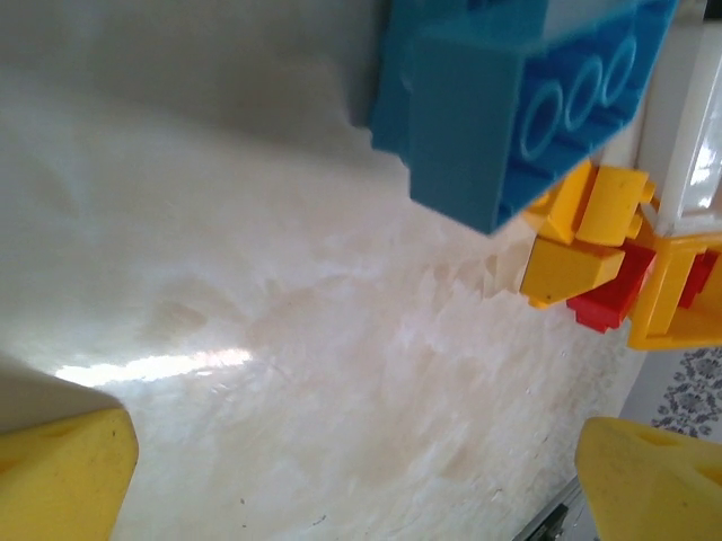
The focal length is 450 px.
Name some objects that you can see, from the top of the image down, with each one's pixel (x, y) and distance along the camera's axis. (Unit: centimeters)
- blue toy brick: [487, 106], 6.6 cm
- yellow toy brick: [556, 215], 17.6 cm
- yellow toy brick: [610, 216], 18.4 cm
- red toy brick: [703, 265], 32.7 cm
- yellow toy brick: [555, 272], 20.5 cm
- red toy brick: [604, 308], 25.6 cm
- yellow toy brick: [658, 319], 32.5 cm

